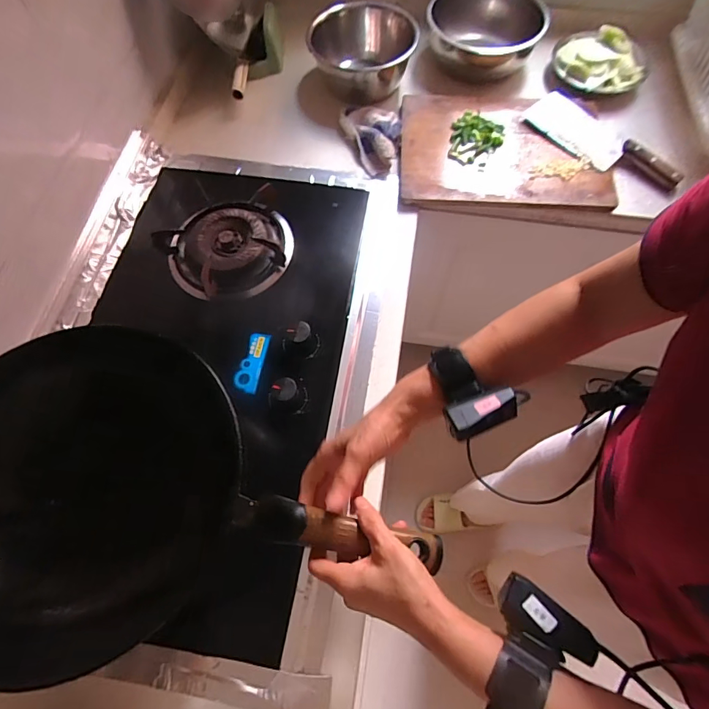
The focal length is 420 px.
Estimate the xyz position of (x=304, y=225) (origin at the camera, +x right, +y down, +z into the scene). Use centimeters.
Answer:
(-9.0, -23.1, 75.0)

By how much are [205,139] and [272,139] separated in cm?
13.8

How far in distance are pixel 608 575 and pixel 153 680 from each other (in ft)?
1.756

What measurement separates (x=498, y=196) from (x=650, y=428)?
54.0 centimetres

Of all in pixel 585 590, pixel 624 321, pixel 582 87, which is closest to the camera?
pixel 624 321

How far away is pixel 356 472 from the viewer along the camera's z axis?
0.388m

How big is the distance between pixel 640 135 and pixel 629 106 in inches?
3.62

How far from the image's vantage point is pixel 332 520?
382 millimetres

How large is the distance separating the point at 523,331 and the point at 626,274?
94 mm

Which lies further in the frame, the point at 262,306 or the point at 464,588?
the point at 464,588

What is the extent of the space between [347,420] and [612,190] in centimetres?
61.2

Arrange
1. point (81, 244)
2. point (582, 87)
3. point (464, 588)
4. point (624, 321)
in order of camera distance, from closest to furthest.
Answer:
point (624, 321), point (81, 244), point (582, 87), point (464, 588)

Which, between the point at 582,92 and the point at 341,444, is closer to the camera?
the point at 341,444

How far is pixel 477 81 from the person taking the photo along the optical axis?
0.893 meters

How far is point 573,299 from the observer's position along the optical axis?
0.390 meters

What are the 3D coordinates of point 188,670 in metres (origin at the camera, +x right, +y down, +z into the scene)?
(-0.196, 0.372, 0.481)

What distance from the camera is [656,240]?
0.308 metres

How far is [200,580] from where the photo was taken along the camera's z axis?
52.4 centimetres

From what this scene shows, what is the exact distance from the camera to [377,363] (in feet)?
2.106

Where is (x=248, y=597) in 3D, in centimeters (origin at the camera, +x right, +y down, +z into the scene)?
(-13.6, 31.2, 52.7)

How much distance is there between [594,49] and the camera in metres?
0.857

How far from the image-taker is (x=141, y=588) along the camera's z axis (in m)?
0.494

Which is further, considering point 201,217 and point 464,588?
point 464,588
